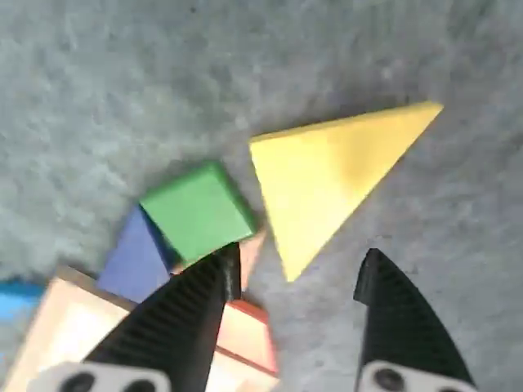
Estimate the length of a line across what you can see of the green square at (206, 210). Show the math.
Real size: about 3.5 cm
Opposite edges: (163, 234), (239, 193)
Size in pixels = sqrt((239 - 163)^2 + (234 - 193)^2) = 86 px
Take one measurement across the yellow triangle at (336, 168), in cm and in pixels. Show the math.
Real size: about 3.6 cm
Opposite edges: (290, 129), (366, 194)
Size in pixels = sqrt((366 - 290)^2 + (194 - 129)^2) = 100 px
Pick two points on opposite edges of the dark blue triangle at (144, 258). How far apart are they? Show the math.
Real size: about 2.5 cm
Opposite edges: (117, 245), (168, 271)
Size in pixels = sqrt((168 - 117)^2 + (271 - 245)^2) = 57 px
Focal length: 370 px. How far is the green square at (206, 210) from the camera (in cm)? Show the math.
Depth = focal length * real size / size in pixels = 370 * 3.5 / 86 = 15.1 cm
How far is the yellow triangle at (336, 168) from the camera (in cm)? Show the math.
Depth = focal length * real size / size in pixels = 370 * 3.6 / 100 = 13.3 cm
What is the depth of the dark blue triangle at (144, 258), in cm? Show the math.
Depth = focal length * real size / size in pixels = 370 * 2.5 / 57 = 16.2 cm
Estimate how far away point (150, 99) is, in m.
0.14
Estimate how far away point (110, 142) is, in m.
0.15
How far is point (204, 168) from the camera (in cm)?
14.5
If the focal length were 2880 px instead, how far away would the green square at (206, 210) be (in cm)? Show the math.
Depth = focal length * real size / size in pixels = 2880 * 3.5 / 86 = 117.2 cm
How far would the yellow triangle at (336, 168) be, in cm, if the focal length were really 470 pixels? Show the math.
Depth = focal length * real size / size in pixels = 470 * 3.6 / 100 = 16.9 cm
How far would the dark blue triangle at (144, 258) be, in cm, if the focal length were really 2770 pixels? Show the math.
Depth = focal length * real size / size in pixels = 2770 * 2.5 / 57 = 121.5 cm
